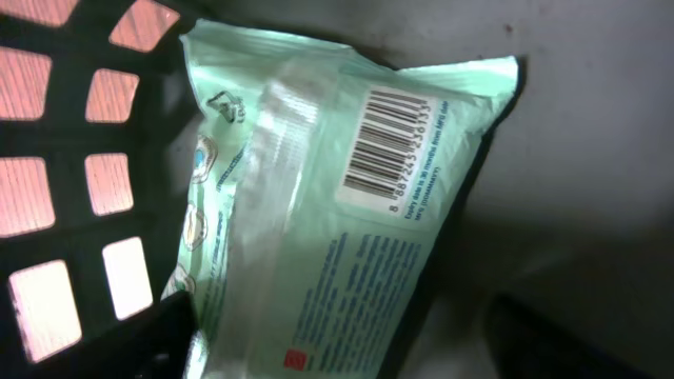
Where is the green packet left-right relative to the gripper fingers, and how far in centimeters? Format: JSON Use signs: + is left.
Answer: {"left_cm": -0.1}
